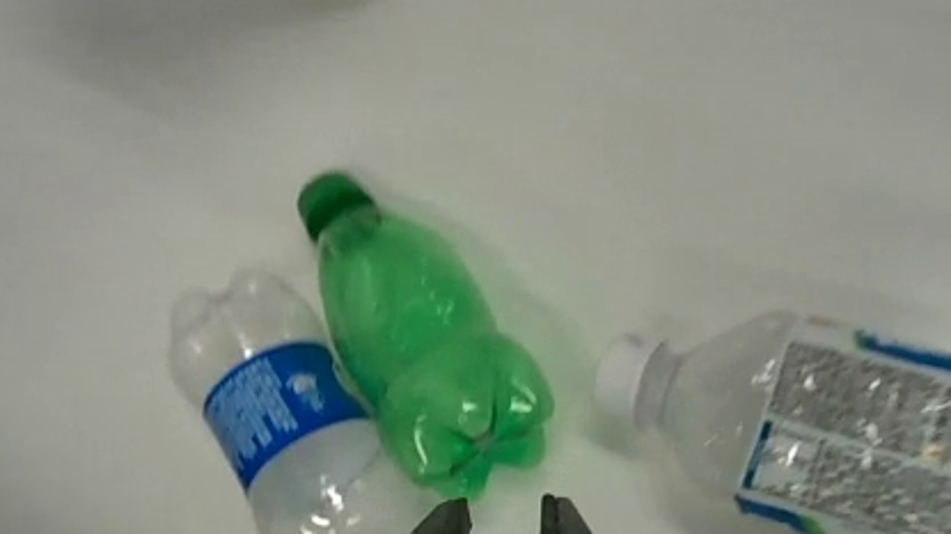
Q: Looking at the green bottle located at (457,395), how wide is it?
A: roughly 0.057 metres
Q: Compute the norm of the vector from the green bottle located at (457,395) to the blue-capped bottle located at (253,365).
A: roughly 0.089 metres
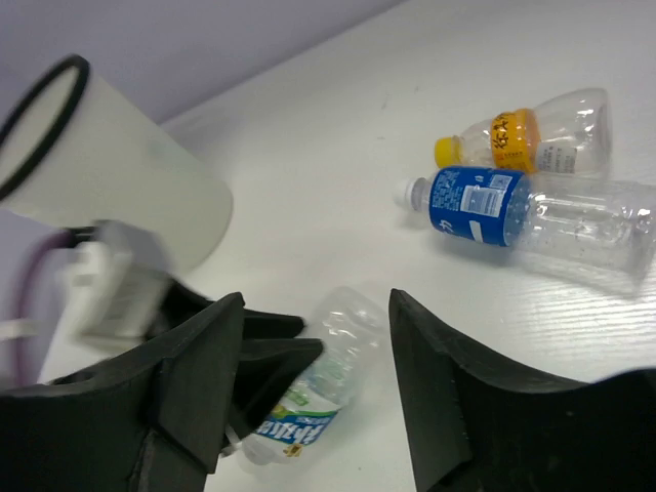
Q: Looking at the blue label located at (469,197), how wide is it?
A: roughly 0.063 metres
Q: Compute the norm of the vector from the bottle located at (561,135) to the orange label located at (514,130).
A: roughly 0.036 metres
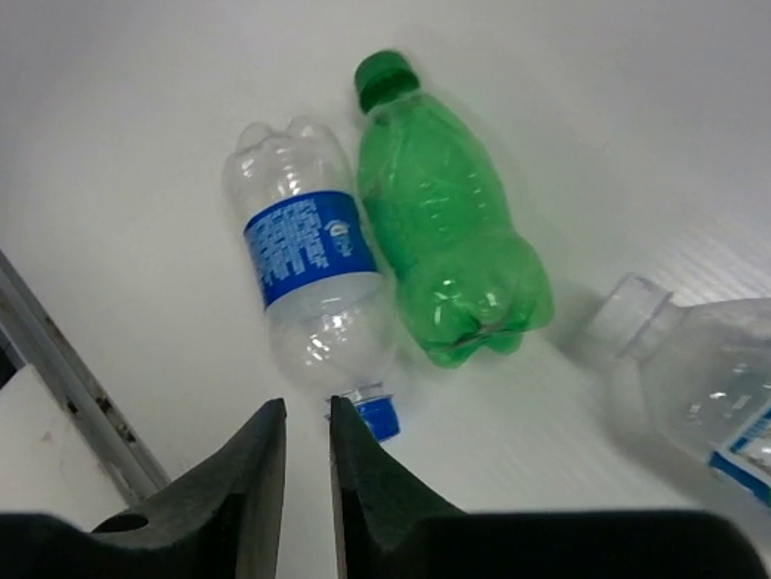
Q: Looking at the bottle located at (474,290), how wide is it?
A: roughly 0.056 metres
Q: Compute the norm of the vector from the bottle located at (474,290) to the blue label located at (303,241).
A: roughly 0.077 metres
